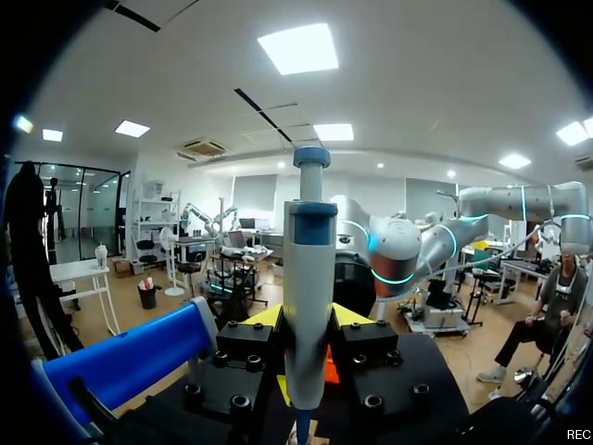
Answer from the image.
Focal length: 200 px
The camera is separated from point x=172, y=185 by 164.0 inches.
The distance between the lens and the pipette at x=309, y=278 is 3.4 inches.
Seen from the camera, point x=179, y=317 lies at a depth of 8.1 inches.
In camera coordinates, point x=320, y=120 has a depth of 98.8 inches.
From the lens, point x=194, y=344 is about 8.2 inches away.
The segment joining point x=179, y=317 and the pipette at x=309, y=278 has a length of 9.0 inches.
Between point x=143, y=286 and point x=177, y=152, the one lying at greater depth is point x=177, y=152.
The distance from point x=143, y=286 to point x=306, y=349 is 103.4 inches.
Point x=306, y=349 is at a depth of 3.4 inches.
